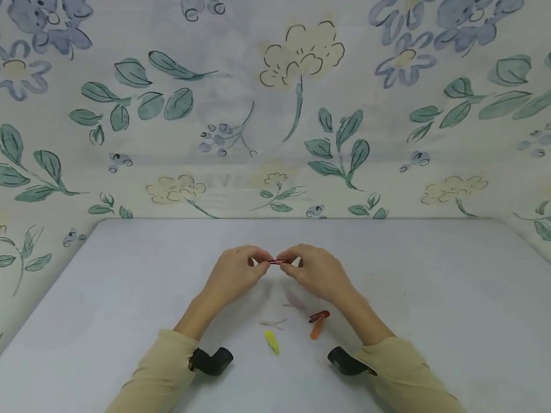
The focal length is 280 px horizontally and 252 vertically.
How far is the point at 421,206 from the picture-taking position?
0.680m

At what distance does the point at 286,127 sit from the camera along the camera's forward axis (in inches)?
20.45

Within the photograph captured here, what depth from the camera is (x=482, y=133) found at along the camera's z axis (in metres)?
0.544

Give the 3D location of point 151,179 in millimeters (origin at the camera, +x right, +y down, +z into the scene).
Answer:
(-271, -65, 592)

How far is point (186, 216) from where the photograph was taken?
0.673 meters

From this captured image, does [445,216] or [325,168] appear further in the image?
[445,216]

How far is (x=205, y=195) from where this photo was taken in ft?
2.088

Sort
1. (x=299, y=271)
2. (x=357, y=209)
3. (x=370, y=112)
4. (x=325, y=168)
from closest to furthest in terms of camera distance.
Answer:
(x=299, y=271) < (x=370, y=112) < (x=325, y=168) < (x=357, y=209)

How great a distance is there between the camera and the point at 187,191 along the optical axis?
622 millimetres

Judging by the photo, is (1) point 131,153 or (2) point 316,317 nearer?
(2) point 316,317

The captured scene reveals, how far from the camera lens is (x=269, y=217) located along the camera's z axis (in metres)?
0.696

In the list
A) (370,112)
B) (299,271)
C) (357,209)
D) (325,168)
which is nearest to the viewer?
(299,271)

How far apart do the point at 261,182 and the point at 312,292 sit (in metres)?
0.290

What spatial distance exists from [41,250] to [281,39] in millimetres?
604

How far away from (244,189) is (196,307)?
12.39 inches

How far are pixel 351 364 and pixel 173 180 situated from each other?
1.613 ft

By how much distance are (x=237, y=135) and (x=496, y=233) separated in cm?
60.6

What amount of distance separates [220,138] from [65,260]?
1.487ft

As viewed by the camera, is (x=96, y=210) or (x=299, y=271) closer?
(x=299, y=271)

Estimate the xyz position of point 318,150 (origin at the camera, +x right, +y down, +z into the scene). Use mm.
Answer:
(86, -126, 564)

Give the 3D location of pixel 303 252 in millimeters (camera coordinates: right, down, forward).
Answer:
(45, 83, 457)

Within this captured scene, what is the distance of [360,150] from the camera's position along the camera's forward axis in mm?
569

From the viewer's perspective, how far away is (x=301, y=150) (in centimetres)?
55.9
